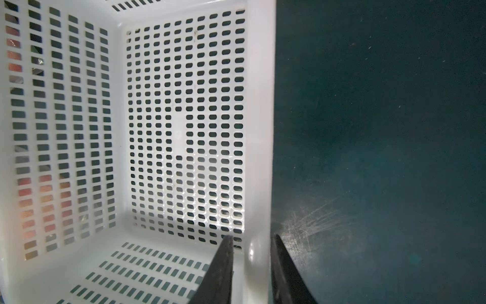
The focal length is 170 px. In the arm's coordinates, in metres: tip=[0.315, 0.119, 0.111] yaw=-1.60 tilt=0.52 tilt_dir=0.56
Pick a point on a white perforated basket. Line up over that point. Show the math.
White perforated basket: pixel (137, 84)
Going straight down, the gripper lands at: (249, 246)
Offset right in the picture ≈ -0.188 m
Offset up in the picture ≈ 0.126 m
Picture right, in the arm's axes = (cos(yaw), sin(yaw)) = (cos(-1.60), sin(-1.60)) = (-0.029, -1.000)
Picture up, in the arm's axes = (-sin(yaw), cos(yaw)) = (1.000, -0.029)
Move = offset right · picture right + offset up · picture up = -0.188 · (-0.029, -1.000) + 0.126 · (1.000, -0.029) = (0.131, 0.184) m
Goal = tip + move = (0.315, 0.119) + (0.131, 0.184) = (0.446, 0.303) m
Length of the move = √(0.131² + 0.184²) = 0.226 m
Lined up before moving (within 0.02 m)? 0.226 ≥ 0.02, so no
